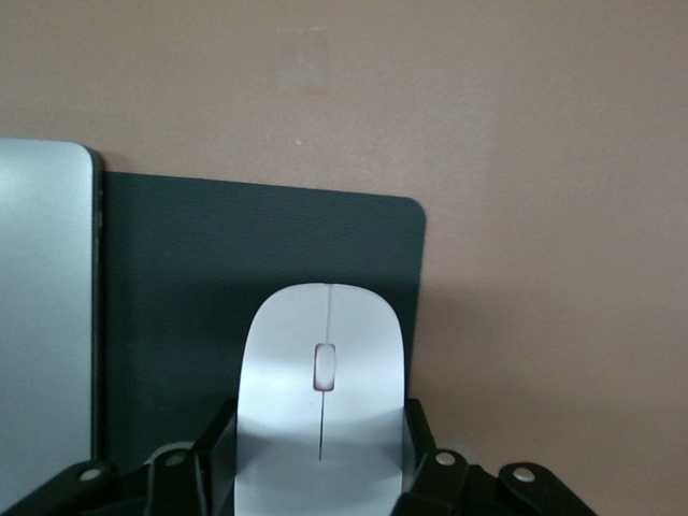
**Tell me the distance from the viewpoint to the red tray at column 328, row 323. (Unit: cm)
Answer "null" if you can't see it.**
null

**Work out how far the point at column 612, row 476 is from the camera's viewpoint. (Unit: cm)**
21.2 centimeters.

**How much distance separates the camera from the black mat at column 183, row 270 in cm? Answer "null" if you can't see it.**
19.7 centimeters.

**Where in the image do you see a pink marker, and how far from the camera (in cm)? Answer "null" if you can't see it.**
null

